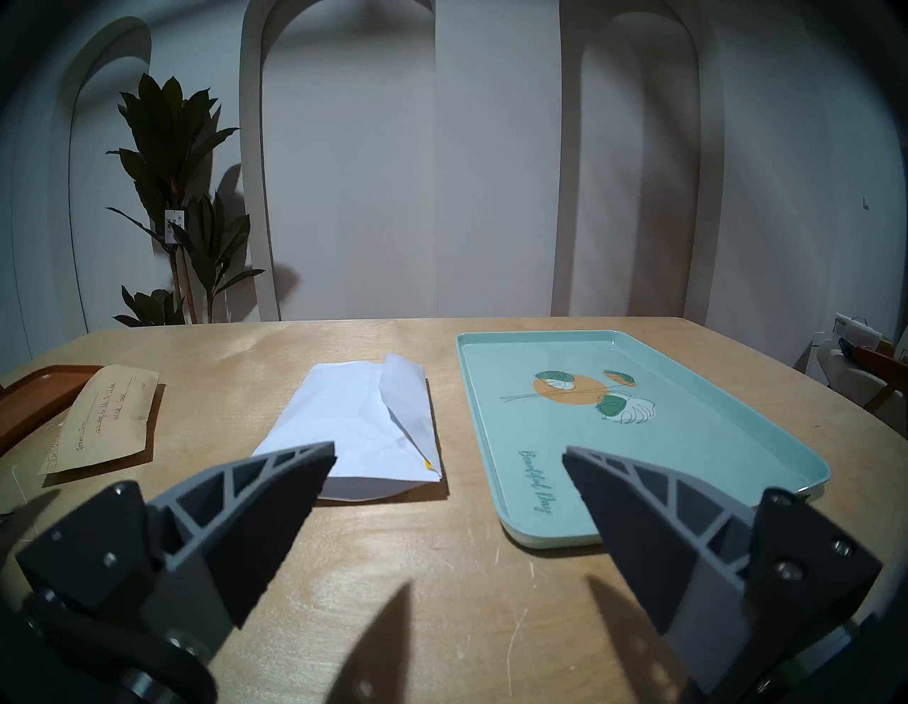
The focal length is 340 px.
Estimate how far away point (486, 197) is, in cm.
137.4
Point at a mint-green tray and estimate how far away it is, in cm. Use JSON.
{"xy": [616, 397], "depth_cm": 31.8}
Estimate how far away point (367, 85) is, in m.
1.36
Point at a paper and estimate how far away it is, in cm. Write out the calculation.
Location: (370, 407)
Opposite edges: (260, 443), (431, 419)
Apparent size = sqrt((431 - 260)^2 + (443 - 419)^2) = 173 px
Physical size: about 11.9 cm
Depth = focal length * physical size / apparent size = 340 * 11.9 / 173 = 23.4 cm
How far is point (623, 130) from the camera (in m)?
1.47
